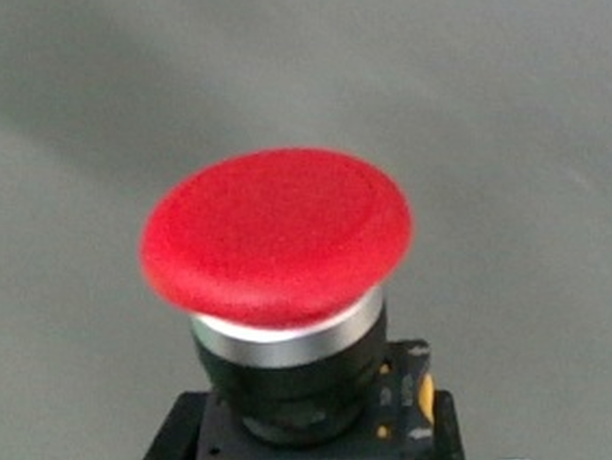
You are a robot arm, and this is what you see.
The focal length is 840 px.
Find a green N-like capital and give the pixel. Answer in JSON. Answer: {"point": null}
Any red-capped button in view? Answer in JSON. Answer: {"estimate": true}
